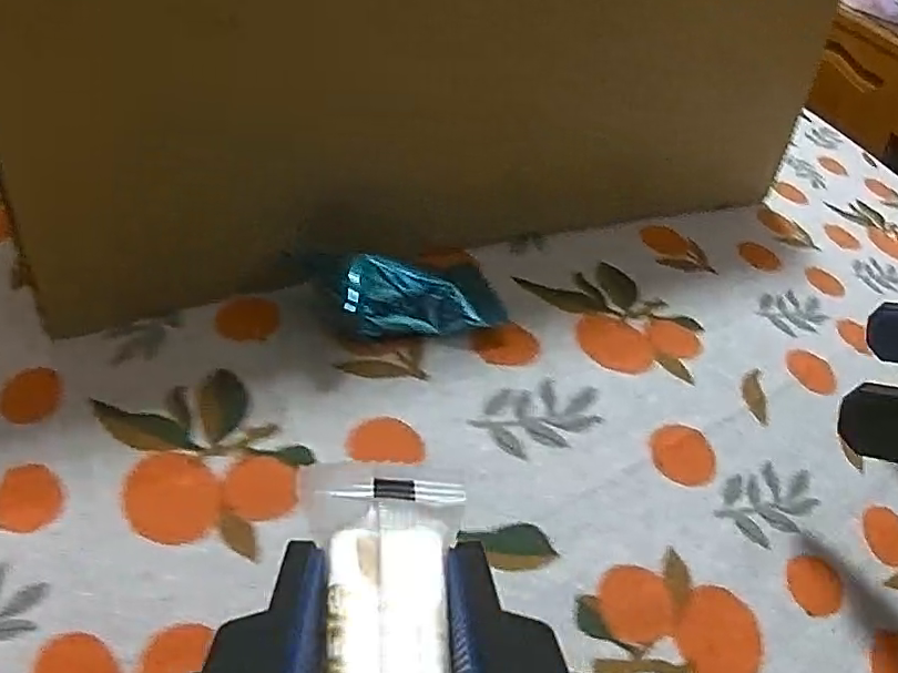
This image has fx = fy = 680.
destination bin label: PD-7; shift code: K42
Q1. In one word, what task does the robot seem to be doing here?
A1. Sorting

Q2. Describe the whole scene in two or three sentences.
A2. A gripper holds a small, pale packet with clear ends over a white cloth printed with oranges and leaves. A shiny teal packet lies on the cloth in front of a large brown cardboard surface. Part of some wooden furniture shows in the top right corner.

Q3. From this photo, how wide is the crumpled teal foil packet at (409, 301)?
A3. 2.2 cm

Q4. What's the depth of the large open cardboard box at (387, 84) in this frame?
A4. 17.0 cm

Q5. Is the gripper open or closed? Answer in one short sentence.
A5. The gripper is closed around a small clear-ended packet.

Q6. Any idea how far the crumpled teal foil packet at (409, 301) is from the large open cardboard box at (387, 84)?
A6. 6.0 cm

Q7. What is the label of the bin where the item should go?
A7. Bin PD-7

